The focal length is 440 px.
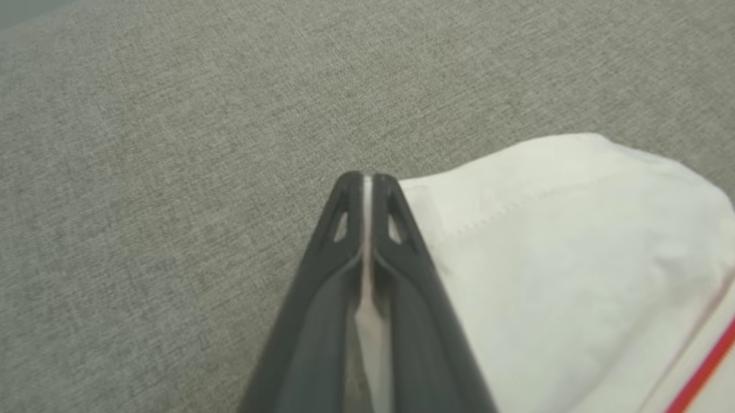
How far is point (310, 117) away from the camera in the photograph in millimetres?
157

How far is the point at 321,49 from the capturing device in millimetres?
174

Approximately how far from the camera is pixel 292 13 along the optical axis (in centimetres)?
18.4

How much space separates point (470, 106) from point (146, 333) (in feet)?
0.424

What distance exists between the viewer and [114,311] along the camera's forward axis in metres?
0.125

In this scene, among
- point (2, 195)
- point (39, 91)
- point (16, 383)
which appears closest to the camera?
point (16, 383)

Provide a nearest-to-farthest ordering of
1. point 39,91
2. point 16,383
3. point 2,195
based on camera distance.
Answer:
1. point 16,383
2. point 2,195
3. point 39,91

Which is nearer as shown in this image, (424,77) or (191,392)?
(191,392)

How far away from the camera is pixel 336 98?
0.161 m

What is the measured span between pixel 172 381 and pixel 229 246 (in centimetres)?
3.9

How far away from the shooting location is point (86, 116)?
0.512 feet

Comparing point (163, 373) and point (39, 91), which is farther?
point (39, 91)

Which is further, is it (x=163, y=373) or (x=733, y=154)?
(x=733, y=154)

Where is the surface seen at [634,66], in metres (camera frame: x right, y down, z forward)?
(0.107, -0.056, 0.172)

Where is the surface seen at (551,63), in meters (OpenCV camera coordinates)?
(0.073, -0.057, 0.172)

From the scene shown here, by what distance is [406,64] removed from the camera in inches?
6.68

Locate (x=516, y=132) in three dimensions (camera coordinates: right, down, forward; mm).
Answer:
(53, -26, 155)

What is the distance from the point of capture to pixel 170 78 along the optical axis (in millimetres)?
165

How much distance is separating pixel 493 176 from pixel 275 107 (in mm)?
81

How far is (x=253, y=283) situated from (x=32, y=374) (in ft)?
0.208

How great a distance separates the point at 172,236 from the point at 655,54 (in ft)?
0.645

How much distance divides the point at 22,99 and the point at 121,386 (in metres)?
0.122

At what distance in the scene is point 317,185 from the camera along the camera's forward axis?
14.4 centimetres
